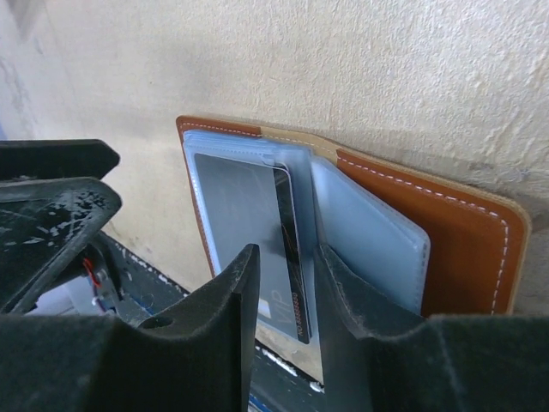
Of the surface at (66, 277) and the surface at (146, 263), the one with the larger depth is the surface at (66, 277).
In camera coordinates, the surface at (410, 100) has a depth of ten centimetres.
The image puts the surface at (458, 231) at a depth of ten centimetres.
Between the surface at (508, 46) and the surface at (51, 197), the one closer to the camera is the surface at (508, 46).
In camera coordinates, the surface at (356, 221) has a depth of twelve centimetres.
